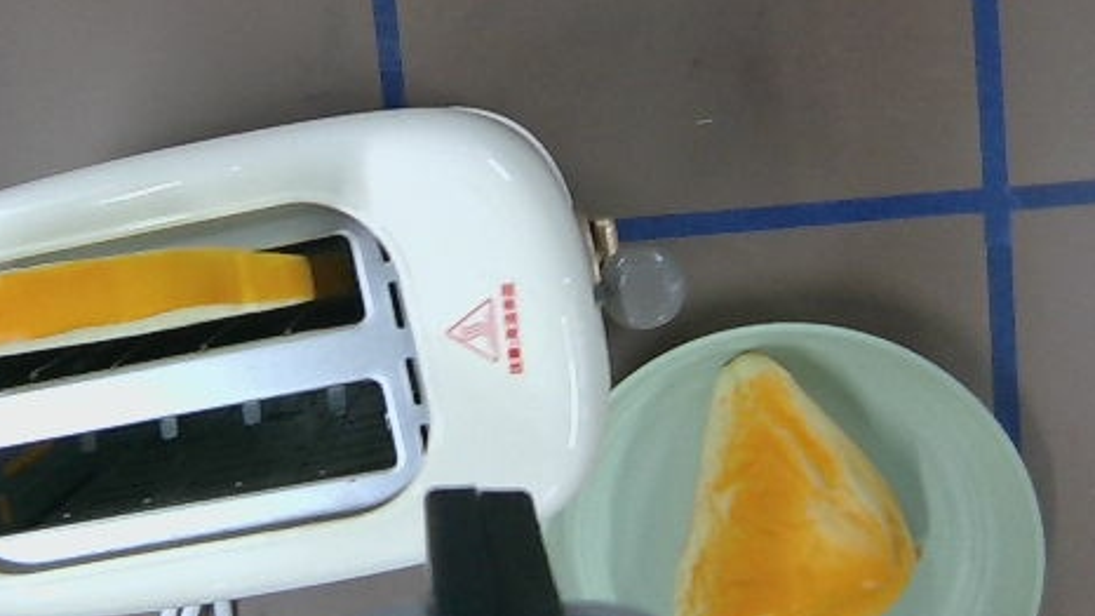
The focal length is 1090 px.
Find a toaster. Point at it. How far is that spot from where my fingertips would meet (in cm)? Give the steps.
Where the fingertips would meet: at (480, 563), depth ≈ 16.0 cm
Toaster: at (97, 473), depth ≈ 35.0 cm
Forward = object depth - fingertip depth = 35.0 - 16.0 = 19.0 cm
Right of the fingertips ≈ -11.0 cm
Down from the fingertips ≈ 4.3 cm
Total distance = √(forward² + right² + down²) = √(19.0² + (-11.0)² + 4.3²) = 22.4 cm
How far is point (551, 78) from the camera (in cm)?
45.4
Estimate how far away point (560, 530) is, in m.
0.458
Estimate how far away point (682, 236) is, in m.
0.454
